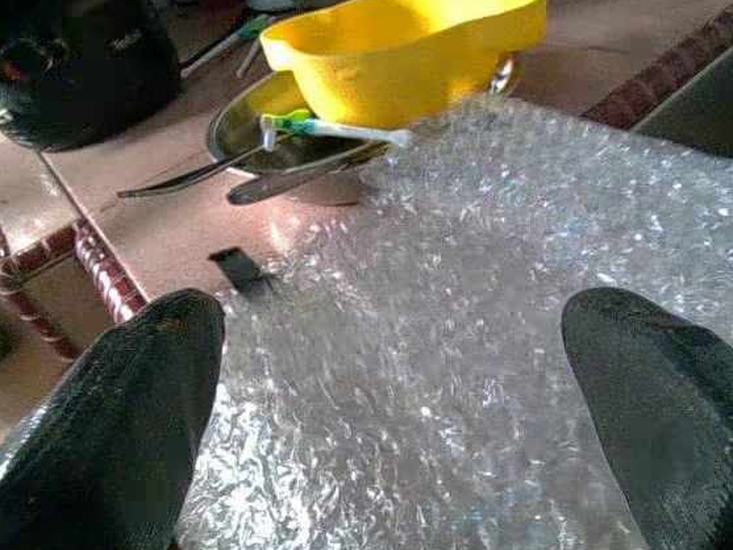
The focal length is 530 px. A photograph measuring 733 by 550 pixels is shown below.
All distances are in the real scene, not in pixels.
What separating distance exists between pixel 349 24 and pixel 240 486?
0.265 meters

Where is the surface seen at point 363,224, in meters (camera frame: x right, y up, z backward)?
(-0.001, 0.018, -0.184)

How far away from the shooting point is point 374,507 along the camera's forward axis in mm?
113

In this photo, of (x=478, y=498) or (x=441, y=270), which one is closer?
(x=478, y=498)

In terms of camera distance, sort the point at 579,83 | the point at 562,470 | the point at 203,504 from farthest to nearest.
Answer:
the point at 579,83 > the point at 203,504 > the point at 562,470

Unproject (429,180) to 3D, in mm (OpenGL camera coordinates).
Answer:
(22, 33, -183)

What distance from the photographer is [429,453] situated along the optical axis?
0.382 feet

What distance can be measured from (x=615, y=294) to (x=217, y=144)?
22.3cm

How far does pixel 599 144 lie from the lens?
6.36 inches

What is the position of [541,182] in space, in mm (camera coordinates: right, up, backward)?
(54, 29, -161)

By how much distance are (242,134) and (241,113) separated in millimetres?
14

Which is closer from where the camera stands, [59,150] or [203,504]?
[203,504]

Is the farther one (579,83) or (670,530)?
(579,83)

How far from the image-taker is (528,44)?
23.7 centimetres

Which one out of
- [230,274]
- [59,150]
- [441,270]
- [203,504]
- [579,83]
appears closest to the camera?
[203,504]

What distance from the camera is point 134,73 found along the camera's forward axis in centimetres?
40.3

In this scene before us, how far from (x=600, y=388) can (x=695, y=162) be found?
9.3 centimetres

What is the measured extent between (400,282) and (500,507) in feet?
0.238

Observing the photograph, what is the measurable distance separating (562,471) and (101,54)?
414 mm

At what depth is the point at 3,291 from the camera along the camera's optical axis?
29.5 cm

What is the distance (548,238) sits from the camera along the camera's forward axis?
14.6cm

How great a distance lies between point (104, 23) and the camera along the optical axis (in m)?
0.379

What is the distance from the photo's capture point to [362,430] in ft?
0.419
